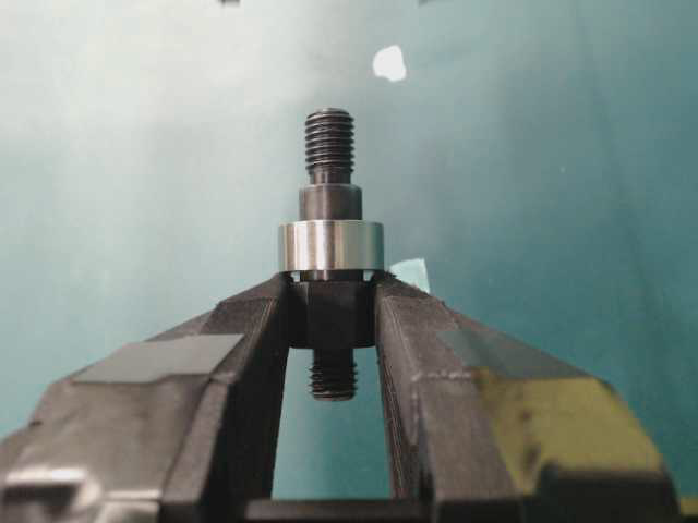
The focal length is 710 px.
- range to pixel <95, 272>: 24.3 cm
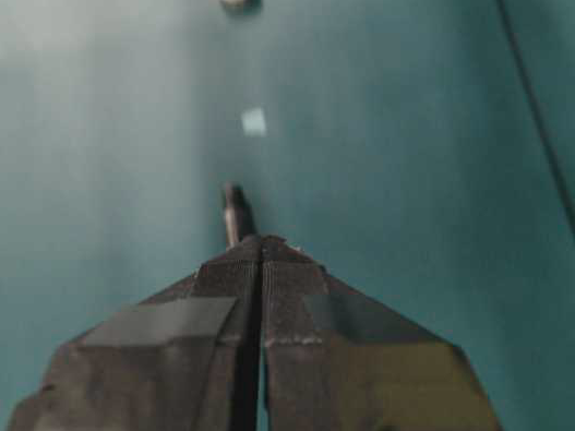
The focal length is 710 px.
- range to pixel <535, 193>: 37.4 cm
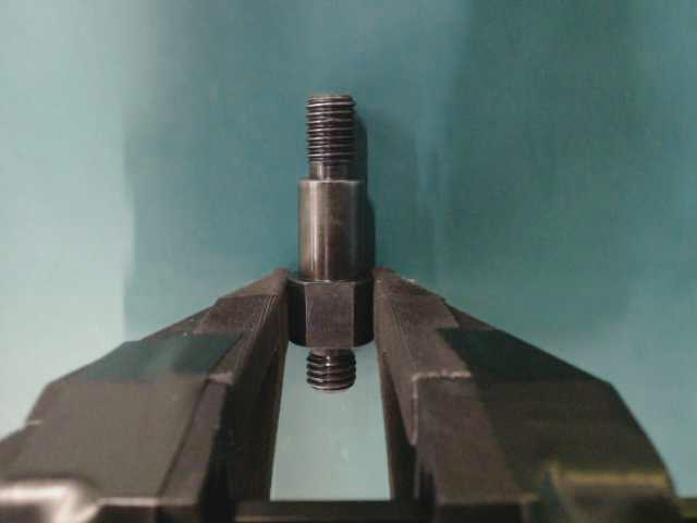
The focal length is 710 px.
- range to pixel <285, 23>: 13.6 cm
